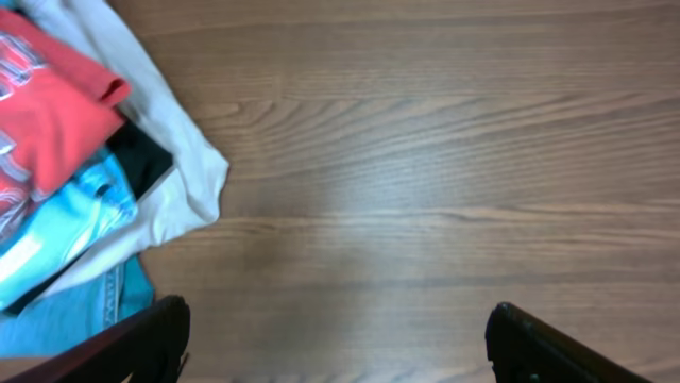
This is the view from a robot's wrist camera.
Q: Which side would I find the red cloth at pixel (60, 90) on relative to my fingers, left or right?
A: Left
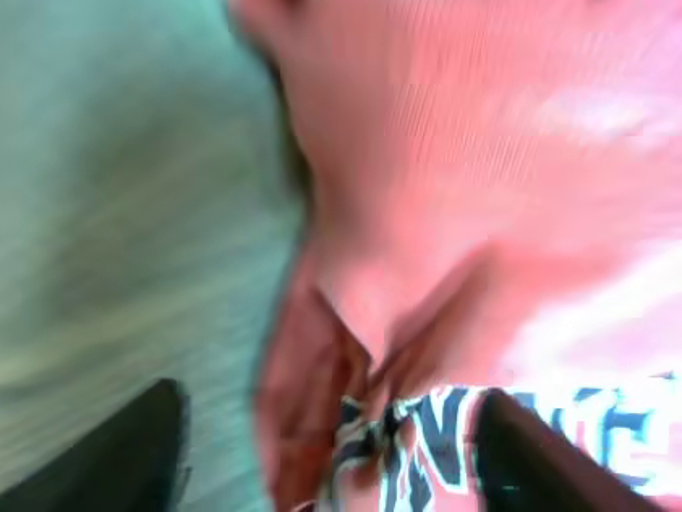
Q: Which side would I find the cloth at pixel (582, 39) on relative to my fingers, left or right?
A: Right
